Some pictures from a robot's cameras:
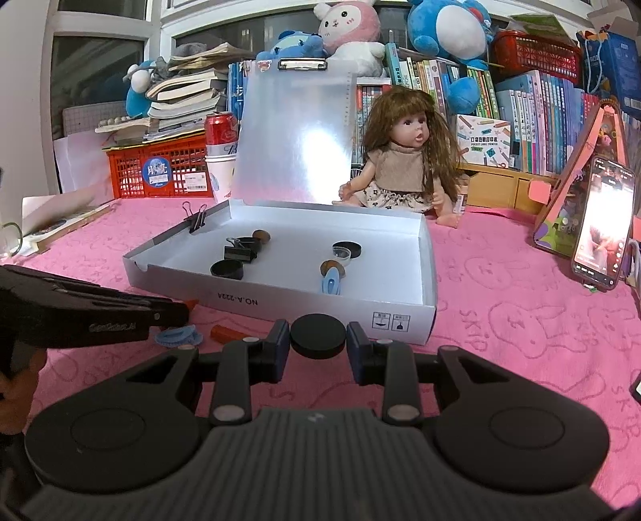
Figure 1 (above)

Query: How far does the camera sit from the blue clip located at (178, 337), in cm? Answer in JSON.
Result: {"answer_cm": 19.9}
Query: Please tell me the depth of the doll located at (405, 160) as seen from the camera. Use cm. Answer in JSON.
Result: {"answer_cm": 47.5}
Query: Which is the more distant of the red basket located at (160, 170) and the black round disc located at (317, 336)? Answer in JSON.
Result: {"answer": "red basket"}
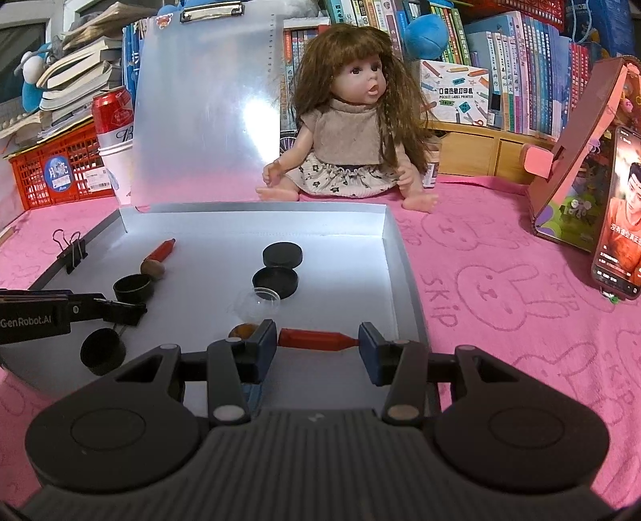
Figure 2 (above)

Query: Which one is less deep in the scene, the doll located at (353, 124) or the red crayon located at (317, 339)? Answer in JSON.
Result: {"answer": "red crayon"}
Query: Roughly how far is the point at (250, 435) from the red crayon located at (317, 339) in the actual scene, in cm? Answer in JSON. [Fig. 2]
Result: {"answer_cm": 12.2}
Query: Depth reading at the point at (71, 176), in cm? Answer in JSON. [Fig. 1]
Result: {"answer_cm": 55.9}
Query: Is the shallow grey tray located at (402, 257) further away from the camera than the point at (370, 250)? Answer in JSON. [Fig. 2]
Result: {"answer": false}
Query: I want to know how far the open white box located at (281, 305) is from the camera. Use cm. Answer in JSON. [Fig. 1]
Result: {"answer_cm": 22.4}
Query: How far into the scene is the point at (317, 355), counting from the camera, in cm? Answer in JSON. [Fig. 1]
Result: {"answer_cm": 11.7}
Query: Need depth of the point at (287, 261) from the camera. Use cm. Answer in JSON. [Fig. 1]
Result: {"answer_cm": 33.2}
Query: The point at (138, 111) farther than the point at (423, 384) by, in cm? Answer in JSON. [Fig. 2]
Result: {"answer_cm": 28.5}
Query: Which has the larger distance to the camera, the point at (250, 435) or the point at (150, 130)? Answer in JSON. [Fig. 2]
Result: {"answer": "point at (150, 130)"}
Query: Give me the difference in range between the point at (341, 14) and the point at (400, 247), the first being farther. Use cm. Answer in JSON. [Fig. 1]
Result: {"answer_cm": 16.8}
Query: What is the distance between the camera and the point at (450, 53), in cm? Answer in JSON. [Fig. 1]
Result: {"answer_cm": 49.1}
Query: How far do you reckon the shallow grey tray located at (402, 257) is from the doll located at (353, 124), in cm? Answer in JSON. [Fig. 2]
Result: {"answer_cm": 21.0}
